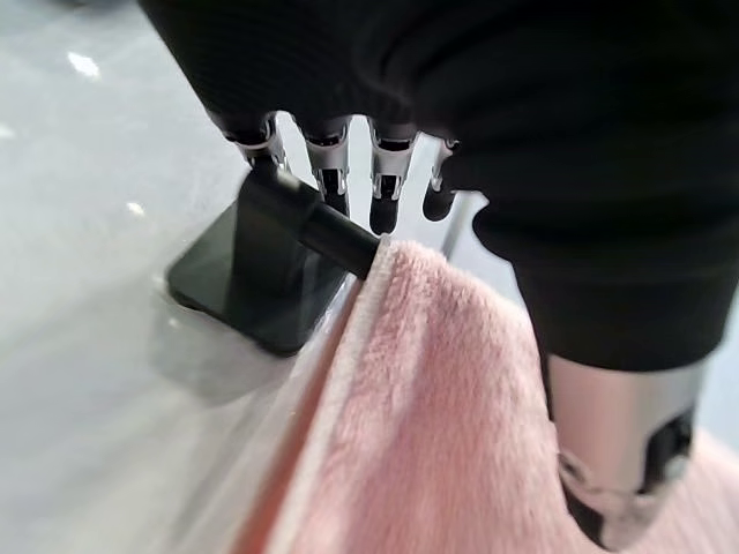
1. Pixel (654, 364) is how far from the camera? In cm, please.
6.1 cm
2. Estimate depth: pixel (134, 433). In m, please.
0.137 m
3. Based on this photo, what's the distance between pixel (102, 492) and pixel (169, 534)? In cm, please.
2.8 cm
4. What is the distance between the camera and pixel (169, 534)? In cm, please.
12.4 cm
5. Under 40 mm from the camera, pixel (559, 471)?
nope
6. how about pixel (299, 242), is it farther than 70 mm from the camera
yep
